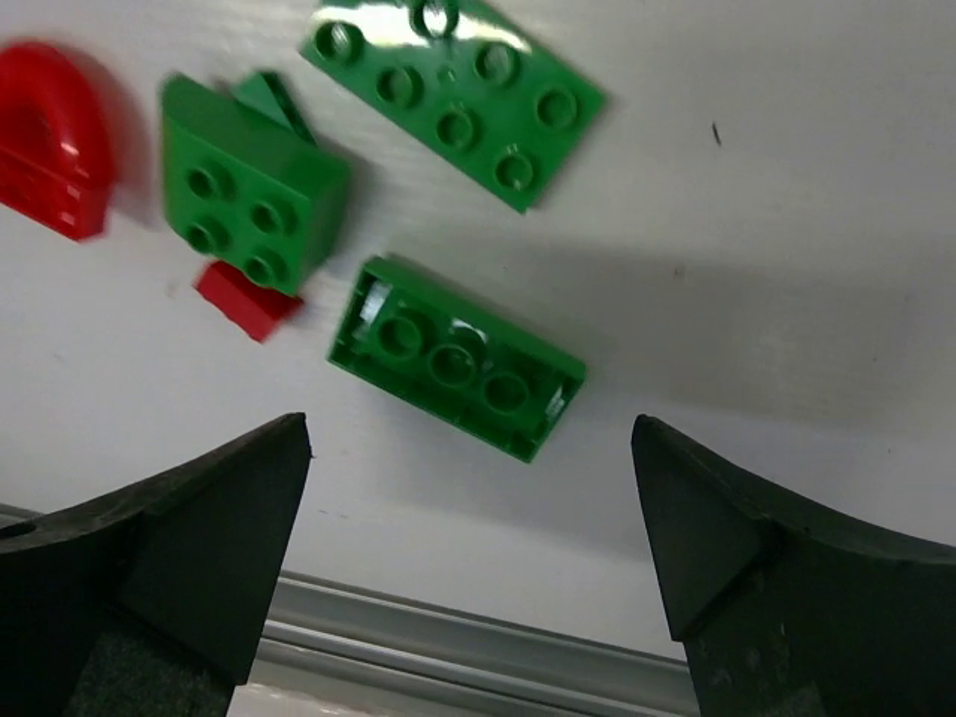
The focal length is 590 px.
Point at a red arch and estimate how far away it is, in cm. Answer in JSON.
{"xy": [57, 171], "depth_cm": 14.6}
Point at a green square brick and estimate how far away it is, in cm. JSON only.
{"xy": [257, 197], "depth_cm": 13.0}
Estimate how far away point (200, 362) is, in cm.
18.5
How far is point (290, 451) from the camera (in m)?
0.14
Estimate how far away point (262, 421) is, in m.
0.19
